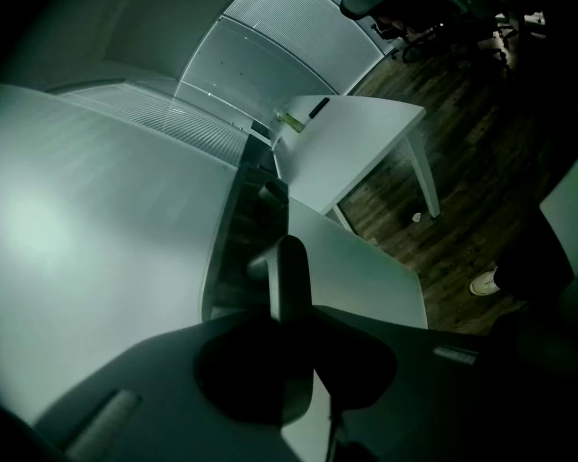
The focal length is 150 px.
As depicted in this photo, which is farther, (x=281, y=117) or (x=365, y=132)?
(x=281, y=117)

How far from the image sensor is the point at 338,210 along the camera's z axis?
4.312ft

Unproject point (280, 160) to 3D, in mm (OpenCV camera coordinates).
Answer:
(-60, -486, 983)

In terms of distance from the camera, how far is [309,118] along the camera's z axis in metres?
0.83

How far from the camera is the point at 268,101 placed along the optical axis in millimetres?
1863

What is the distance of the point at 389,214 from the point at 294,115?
111.9 cm

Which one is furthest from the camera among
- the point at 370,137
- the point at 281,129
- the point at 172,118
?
the point at 281,129

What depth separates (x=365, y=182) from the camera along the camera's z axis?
1.22 m

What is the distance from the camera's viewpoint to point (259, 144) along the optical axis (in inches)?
42.03

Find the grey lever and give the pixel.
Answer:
(291,275)

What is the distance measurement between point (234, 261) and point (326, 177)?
1.589 feet

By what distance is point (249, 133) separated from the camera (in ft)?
3.98

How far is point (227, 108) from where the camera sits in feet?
4.89

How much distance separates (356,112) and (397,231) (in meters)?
0.79

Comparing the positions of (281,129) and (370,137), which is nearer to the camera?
(370,137)

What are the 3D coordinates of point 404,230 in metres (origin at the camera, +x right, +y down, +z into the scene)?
(0.770, -0.006, 0.858)

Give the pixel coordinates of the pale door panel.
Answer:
[93, 229]

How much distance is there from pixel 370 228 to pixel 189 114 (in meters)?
1.59

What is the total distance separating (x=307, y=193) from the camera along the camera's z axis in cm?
58.0
